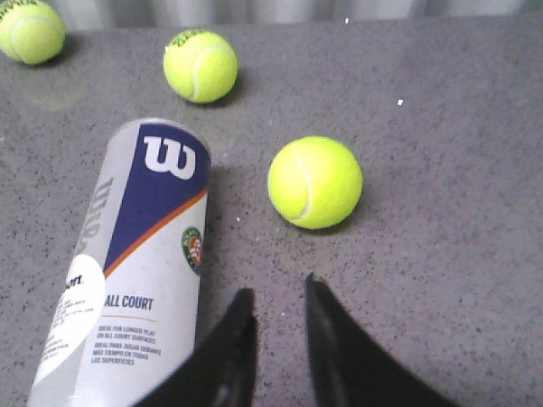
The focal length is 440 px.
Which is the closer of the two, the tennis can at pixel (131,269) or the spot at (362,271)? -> the tennis can at pixel (131,269)
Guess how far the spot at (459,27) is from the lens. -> 48.5 cm
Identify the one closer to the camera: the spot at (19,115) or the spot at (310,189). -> the spot at (310,189)
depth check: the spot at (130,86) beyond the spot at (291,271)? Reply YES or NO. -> YES
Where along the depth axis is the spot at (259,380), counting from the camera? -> 25.1 cm
